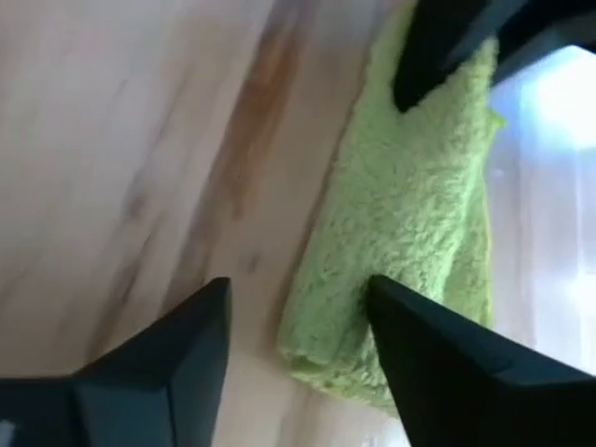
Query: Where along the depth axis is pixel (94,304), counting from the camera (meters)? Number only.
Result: 0.090
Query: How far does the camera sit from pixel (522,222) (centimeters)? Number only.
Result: 21.6
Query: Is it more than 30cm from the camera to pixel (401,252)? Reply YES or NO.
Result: NO
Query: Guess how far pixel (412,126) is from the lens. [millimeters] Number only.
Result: 132
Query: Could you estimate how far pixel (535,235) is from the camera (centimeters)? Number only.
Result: 22.1
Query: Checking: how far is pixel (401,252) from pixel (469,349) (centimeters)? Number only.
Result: 5.6
